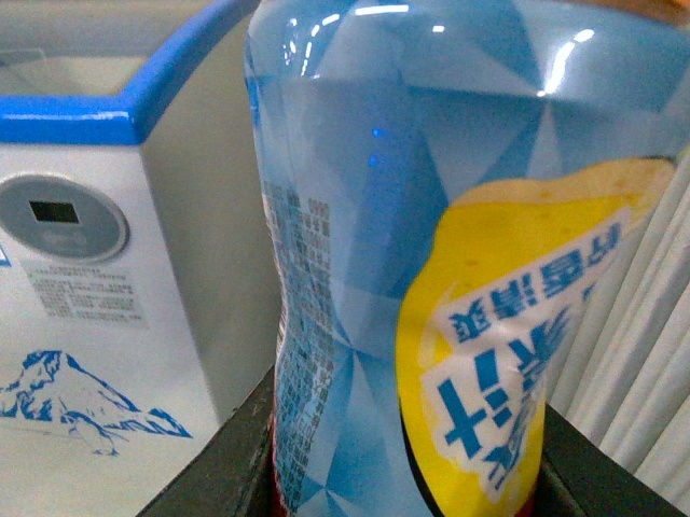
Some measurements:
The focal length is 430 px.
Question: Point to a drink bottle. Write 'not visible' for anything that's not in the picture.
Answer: not visible

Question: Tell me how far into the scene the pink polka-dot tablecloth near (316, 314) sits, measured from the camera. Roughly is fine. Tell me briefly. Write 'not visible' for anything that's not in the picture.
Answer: not visible

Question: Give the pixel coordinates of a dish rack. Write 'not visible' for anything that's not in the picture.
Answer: not visible

Question: Measure the straight-line distance from the spot at pixel (145, 228) to the spot at pixel (137, 308). Roughly is fine. Use a full sentence.
Answer: The vector from the spot at pixel (145, 228) to the spot at pixel (137, 308) has a length of 0.08 m.

Question: What's the depth of the spot at pixel (168, 339) in this frame? Roughly is fine. Use a full sentence.
Answer: From the viewpoint of this photo, the spot at pixel (168, 339) is 0.37 m away.

